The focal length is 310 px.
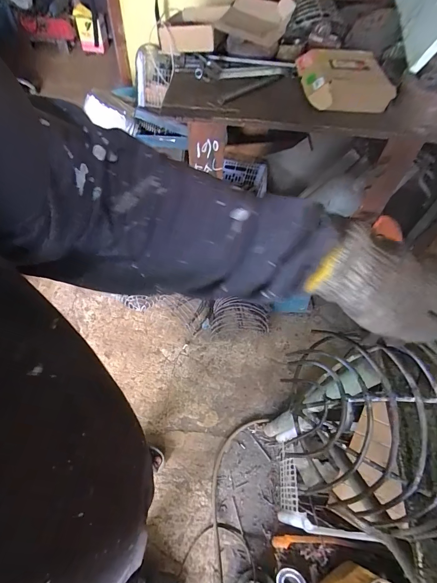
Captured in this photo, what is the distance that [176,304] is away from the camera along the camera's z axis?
4.556 ft

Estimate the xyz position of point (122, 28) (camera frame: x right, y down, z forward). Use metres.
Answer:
(-0.484, -1.285, 1.615)

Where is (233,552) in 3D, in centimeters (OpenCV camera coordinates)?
(4.9, 87.5, 94.6)

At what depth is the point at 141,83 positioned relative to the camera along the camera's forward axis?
1493 mm

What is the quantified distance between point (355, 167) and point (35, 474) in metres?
1.36

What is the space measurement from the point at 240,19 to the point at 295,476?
5.435 ft

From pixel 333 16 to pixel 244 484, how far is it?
1.78 meters

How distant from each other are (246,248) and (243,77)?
119.7 cm

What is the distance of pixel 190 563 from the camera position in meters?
0.92

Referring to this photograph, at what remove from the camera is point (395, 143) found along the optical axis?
1.05m

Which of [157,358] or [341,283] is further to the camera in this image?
[157,358]

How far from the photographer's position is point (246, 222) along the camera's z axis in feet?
0.84

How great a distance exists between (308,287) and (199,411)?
1.07 meters

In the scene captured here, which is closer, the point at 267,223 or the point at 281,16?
the point at 267,223

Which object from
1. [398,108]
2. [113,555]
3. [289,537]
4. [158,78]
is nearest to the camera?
[113,555]

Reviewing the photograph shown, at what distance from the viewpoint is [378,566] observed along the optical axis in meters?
0.86

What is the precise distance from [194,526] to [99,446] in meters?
1.00

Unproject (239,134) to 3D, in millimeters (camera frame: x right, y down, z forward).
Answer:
(114, -925, 1952)

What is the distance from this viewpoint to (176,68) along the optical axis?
4.028 ft

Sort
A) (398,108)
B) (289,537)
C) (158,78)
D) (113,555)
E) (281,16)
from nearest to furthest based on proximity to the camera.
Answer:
(113,555), (289,537), (398,108), (281,16), (158,78)

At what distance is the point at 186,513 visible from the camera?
1000 millimetres

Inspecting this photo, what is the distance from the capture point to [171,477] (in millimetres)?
1062

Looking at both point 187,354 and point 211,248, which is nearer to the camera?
point 211,248
